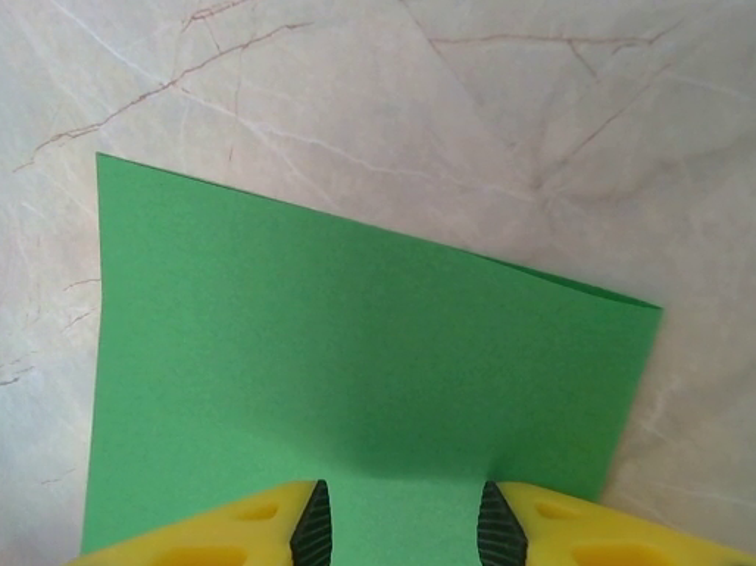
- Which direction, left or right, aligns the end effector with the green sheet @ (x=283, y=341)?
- Left.
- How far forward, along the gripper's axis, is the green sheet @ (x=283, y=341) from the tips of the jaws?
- Approx. 0.018 meters.
